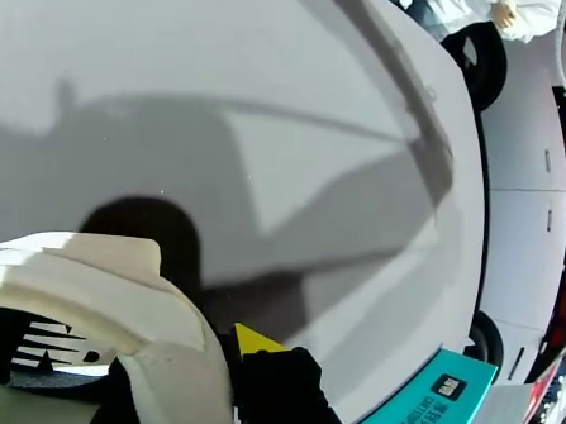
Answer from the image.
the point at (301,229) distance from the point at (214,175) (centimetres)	7.6
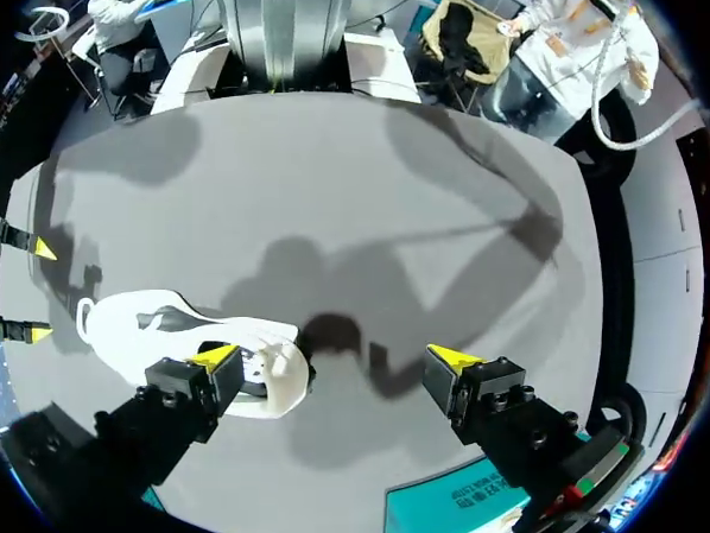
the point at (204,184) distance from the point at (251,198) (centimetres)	7.1
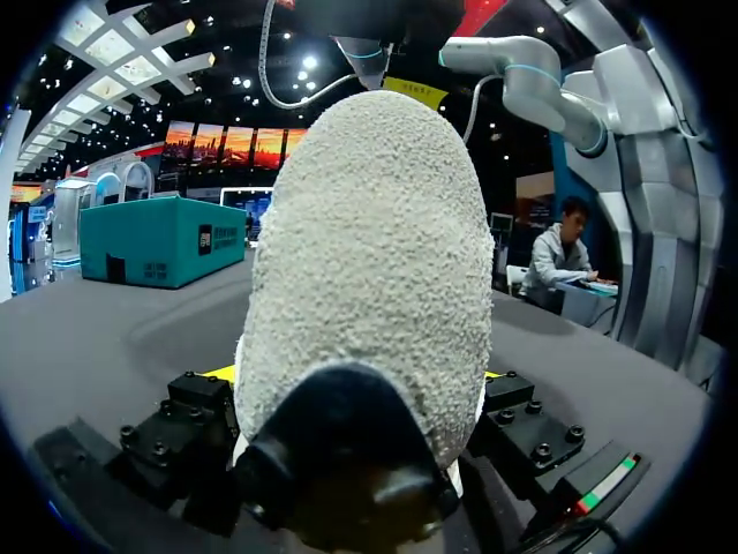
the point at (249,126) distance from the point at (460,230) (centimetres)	578.2
